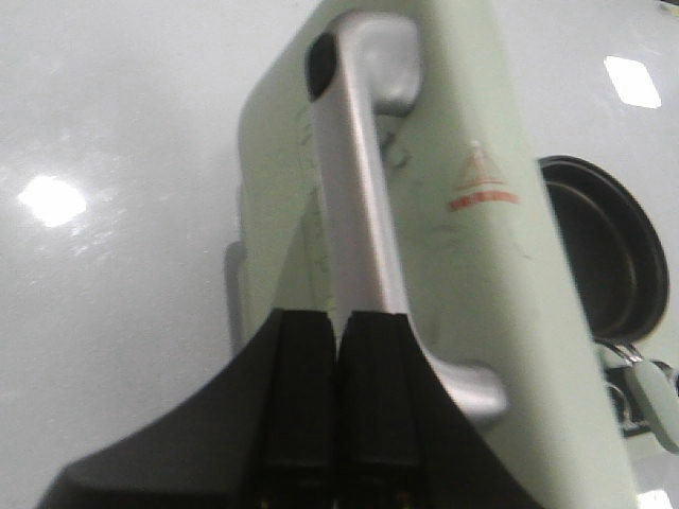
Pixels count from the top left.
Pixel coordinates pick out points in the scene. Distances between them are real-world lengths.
(1) How much distance lies between the spot at pixel (x=167, y=378) and the spot at pixel (x=354, y=479), point to point? Round it. Spell it out.
Solution: thirty centimetres
(2) What's the camera depth reading for the spot at pixel (x=494, y=237)? Round it. Spell it out.
Solution: fifteen centimetres
(3) How far does the spot at pixel (x=354, y=479) lie from the point of view of this shot? Round it. Spell it out.
Solution: seven centimetres
(4) Who is nearer to the camera, the spot at pixel (x=136, y=202) or the spot at pixel (x=151, y=442)?
Solution: the spot at pixel (x=151, y=442)
(5) How far is the spot at pixel (x=591, y=366) located from the spot at pixel (x=151, y=442)? Round it. Spell it out.
Solution: thirteen centimetres
